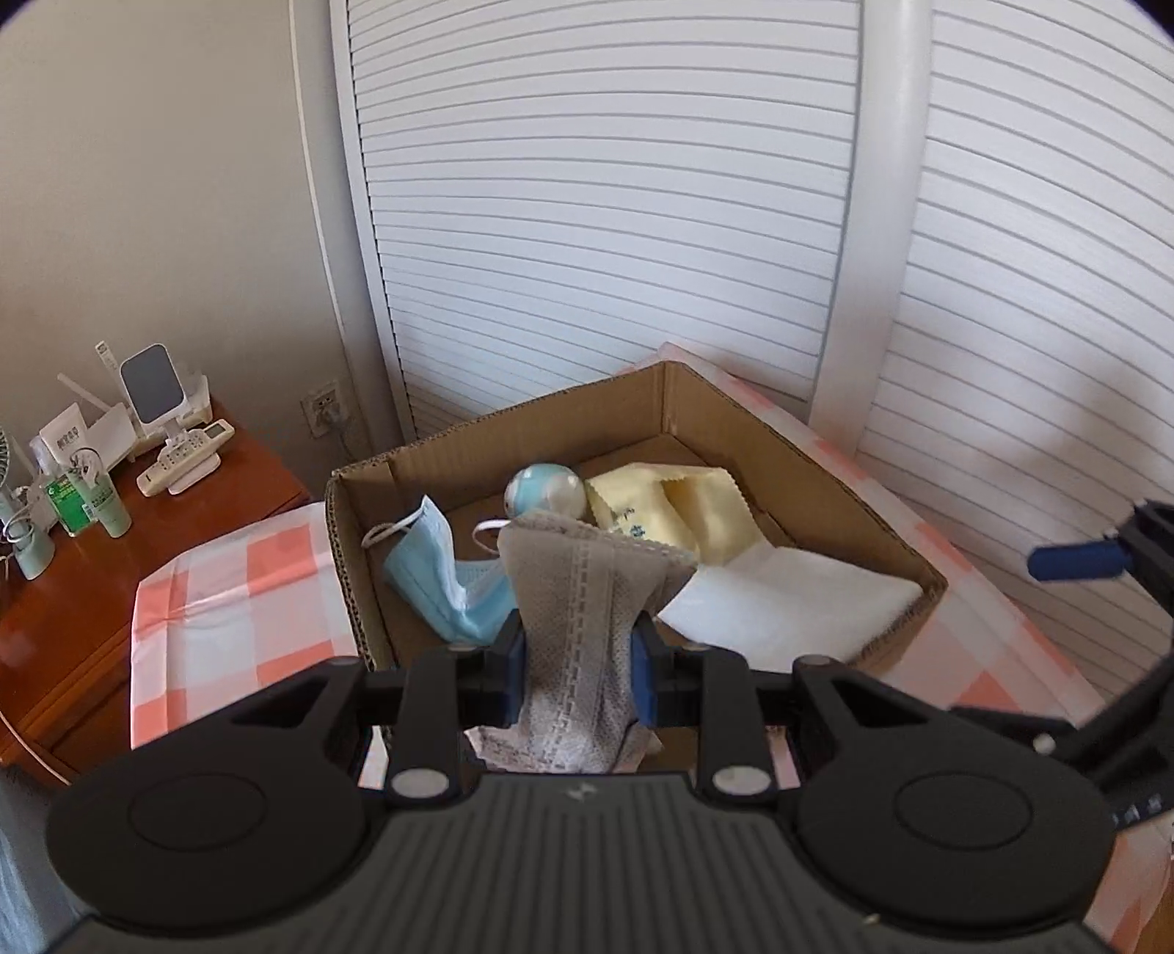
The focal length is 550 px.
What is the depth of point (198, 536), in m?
0.449
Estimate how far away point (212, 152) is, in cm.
54.9
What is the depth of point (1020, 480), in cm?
34.3
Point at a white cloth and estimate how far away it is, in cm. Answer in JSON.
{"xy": [776, 604], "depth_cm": 25.1}
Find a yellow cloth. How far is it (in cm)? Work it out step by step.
Position in the image: (690, 508)
Edge pixels: (591, 509), (753, 519)
Apparent size = √((753 − 591)² + (519 − 509)²) = 162 px
Physical size ≈ 10.1 cm
Distance = focal length × physical size / apparent size = 550 × 10.1 / 162 = 34.3 cm
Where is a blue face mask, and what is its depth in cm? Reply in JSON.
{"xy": [467, 601], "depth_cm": 24.5}
